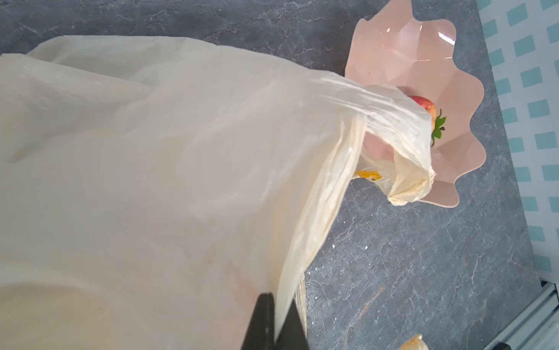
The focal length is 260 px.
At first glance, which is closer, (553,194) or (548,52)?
(548,52)

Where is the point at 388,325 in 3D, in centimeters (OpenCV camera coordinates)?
(14.5, 18.8, 35.4)

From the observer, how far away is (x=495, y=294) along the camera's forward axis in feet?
1.54

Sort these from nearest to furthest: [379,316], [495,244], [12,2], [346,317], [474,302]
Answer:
[12,2] < [346,317] < [379,316] < [474,302] < [495,244]

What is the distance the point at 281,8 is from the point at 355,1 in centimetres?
13.5

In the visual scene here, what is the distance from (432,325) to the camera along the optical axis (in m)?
0.39

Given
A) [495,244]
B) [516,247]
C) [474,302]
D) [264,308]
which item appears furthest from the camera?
[516,247]

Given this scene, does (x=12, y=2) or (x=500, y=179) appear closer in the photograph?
(x=12, y=2)

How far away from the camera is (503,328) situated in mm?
475

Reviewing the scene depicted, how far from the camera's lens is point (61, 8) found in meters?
0.22

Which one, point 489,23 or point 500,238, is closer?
point 500,238

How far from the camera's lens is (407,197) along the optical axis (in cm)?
19.0

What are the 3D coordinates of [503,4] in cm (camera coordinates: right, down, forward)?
(47.0, -33.7, 54.3)

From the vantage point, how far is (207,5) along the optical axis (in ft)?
0.91

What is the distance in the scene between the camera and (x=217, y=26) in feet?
0.92

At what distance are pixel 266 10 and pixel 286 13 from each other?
28mm

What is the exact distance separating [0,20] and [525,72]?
0.81 meters

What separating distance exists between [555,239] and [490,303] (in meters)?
0.23

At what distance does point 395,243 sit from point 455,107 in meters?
0.21

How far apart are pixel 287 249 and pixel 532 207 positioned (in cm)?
71.4

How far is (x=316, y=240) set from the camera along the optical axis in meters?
0.10

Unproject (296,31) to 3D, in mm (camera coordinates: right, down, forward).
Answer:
(21, -175, 328)

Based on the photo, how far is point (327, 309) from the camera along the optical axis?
1.033ft
